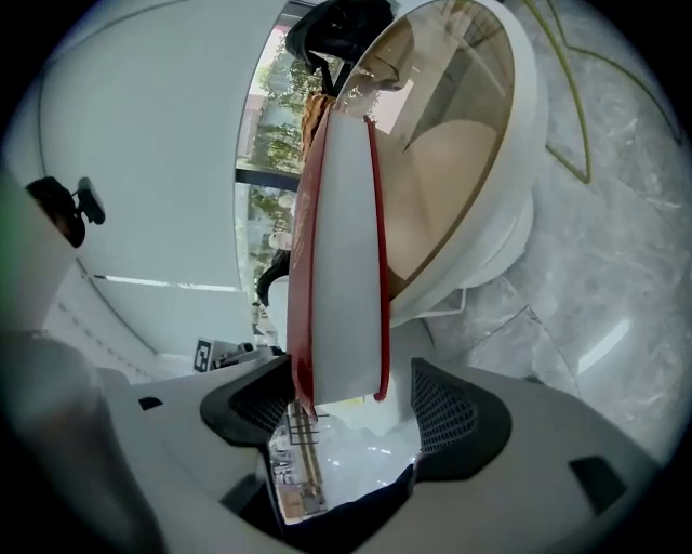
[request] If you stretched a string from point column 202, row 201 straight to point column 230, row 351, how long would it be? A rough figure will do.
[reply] 88 cm
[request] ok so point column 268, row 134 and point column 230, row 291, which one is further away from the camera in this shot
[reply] Point column 230, row 291
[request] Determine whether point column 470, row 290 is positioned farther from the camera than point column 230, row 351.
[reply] Yes
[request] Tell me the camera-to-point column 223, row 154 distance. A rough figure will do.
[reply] 54 cm
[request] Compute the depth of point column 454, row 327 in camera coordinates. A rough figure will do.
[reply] 46 cm
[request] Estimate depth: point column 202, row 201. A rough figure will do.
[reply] 65 cm
